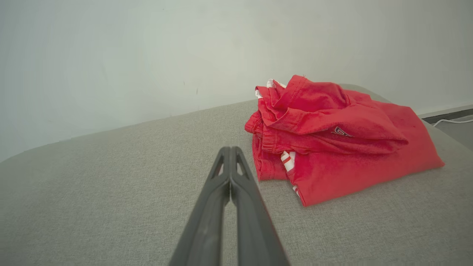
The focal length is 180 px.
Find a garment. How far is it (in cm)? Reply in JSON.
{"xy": [333, 148], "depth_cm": 21.0}
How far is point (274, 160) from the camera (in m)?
0.233
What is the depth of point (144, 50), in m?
0.513
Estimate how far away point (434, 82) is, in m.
0.622
